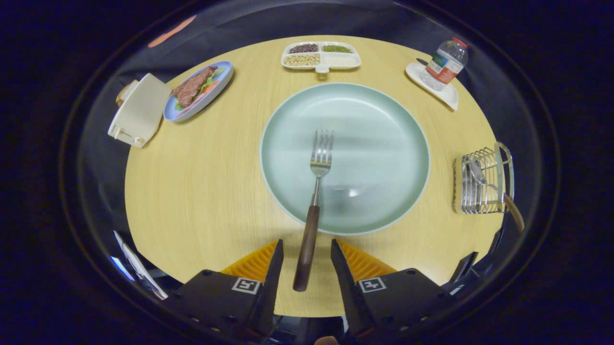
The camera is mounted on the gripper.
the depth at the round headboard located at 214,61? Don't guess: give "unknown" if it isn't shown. unknown
At which pixel can you see a plate, and how far away, in centimetres? Don't guess: give "unknown" if it isn't shown. 383,120, 18.2 centimeters
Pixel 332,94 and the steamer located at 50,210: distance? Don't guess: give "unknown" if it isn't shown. unknown
